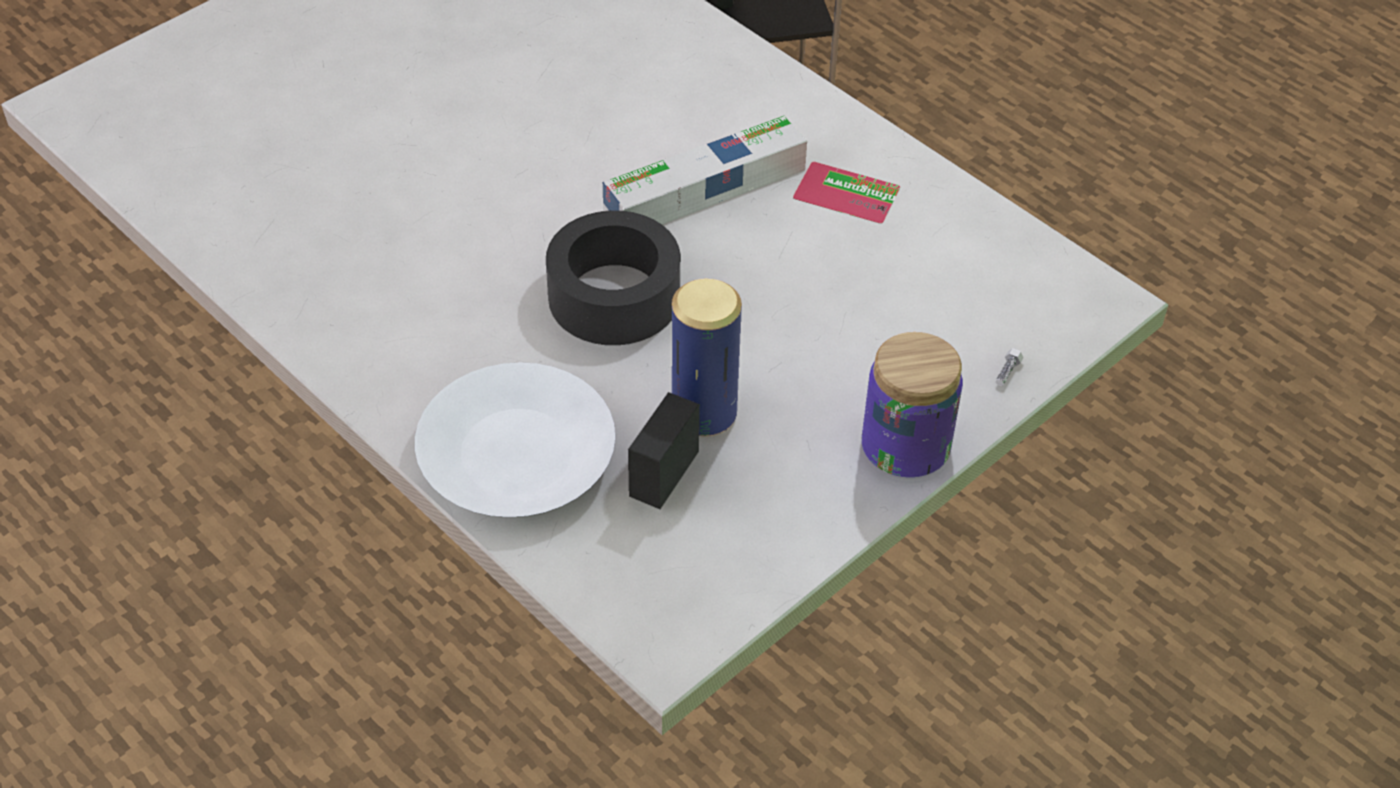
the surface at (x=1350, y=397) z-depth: 2.64 meters
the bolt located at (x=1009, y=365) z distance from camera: 1.55 meters
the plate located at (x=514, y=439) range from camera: 1.50 meters
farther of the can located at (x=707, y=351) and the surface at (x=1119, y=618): The surface at (x=1119, y=618)
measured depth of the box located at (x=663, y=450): 1.42 meters
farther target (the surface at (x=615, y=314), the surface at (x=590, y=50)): The surface at (x=590, y=50)
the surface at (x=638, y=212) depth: 1.64 meters
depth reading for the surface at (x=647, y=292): 1.55 meters
